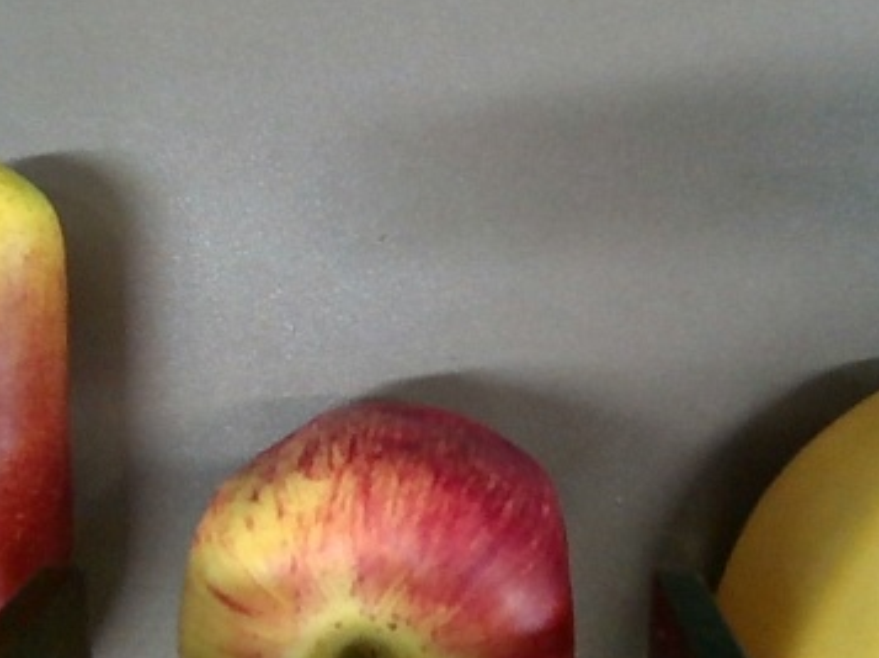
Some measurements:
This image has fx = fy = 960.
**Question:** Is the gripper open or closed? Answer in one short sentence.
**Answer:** The gripper is open.

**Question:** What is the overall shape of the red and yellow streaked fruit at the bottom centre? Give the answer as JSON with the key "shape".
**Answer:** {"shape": "round"}

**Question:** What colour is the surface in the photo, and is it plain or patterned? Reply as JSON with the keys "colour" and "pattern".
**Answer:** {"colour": "grey", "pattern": "plain"}

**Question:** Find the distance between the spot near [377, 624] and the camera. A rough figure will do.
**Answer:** 14 cm

